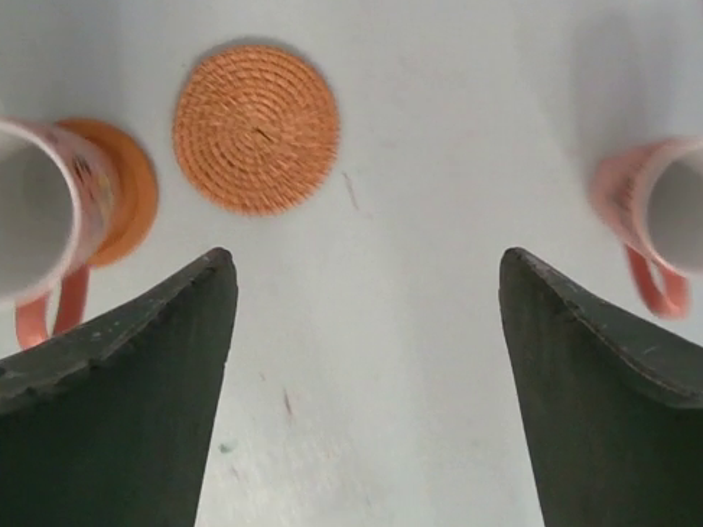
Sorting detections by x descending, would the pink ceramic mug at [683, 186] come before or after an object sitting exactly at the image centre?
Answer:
before
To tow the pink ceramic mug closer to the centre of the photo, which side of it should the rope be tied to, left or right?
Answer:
left
